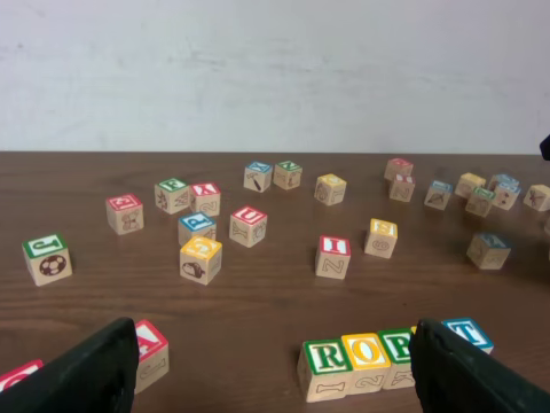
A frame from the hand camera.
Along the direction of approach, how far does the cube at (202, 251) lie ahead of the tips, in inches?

8.6

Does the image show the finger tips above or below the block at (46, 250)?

below

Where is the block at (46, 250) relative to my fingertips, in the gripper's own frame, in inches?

7.7 to the left, 4.0 down, 7.9 forward

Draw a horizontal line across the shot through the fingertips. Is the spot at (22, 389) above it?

no

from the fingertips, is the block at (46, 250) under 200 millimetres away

no

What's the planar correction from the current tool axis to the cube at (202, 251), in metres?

0.064 to the left, 0.115 down

